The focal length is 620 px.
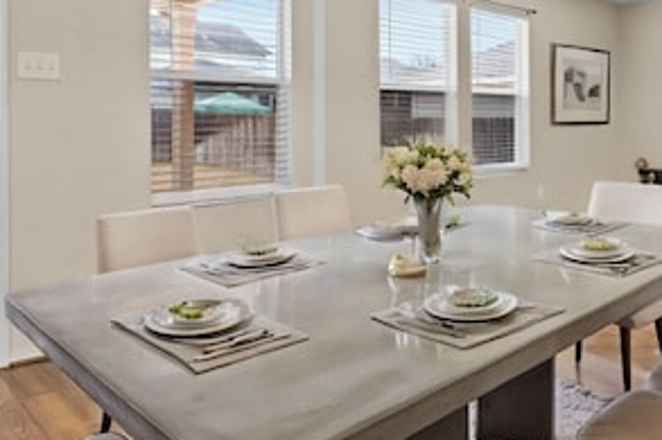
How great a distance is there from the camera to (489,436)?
2.30 meters

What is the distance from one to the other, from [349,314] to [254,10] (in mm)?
2634

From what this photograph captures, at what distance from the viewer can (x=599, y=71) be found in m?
6.25

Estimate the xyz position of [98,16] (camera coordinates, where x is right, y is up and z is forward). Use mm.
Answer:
(-1134, 1018, 3069)

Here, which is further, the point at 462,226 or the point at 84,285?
the point at 462,226

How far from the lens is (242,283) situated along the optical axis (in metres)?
1.78

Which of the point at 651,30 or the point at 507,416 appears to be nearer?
the point at 507,416

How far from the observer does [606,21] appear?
635cm

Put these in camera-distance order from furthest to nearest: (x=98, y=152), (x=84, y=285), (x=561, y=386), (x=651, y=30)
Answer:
(x=651, y=30), (x=98, y=152), (x=561, y=386), (x=84, y=285)

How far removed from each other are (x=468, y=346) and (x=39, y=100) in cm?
252

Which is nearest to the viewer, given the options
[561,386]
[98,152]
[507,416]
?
[507,416]

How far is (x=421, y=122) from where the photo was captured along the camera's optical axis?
4684 mm

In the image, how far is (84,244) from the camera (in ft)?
10.5

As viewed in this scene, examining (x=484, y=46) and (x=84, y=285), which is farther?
(x=484, y=46)

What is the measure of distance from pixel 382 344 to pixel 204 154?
2.50m

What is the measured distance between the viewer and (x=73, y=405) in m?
2.77

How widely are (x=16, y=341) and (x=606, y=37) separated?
610cm

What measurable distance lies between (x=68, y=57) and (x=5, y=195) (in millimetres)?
687

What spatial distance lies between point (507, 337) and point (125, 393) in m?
0.71

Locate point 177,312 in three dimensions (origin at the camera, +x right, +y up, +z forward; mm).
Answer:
(-318, -185, 1422)

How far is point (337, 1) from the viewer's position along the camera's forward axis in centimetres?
390

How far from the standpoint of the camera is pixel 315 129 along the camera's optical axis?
3.92 meters

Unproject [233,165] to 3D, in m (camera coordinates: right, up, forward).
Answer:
(-0.55, 0.34, 3.68)
